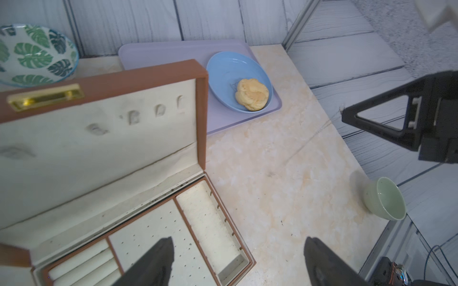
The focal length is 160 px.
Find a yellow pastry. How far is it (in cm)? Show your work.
Position in the image: (252, 94)
Edges: (237, 84), (266, 103)
Span in the image = sqrt((266 - 237)**2 + (103 - 84)**2) = 35 px
True span ~ 8.9 cm
Depth = focal length * true span / span in the image = 160 * 8.9 / 35 = 40.7 cm
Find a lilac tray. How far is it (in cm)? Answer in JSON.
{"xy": [142, 55], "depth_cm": 39.1}
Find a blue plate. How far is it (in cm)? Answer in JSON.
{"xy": [231, 67], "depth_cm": 48.5}
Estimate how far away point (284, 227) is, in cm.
36.7
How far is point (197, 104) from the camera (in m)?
0.19
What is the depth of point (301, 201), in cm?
41.0
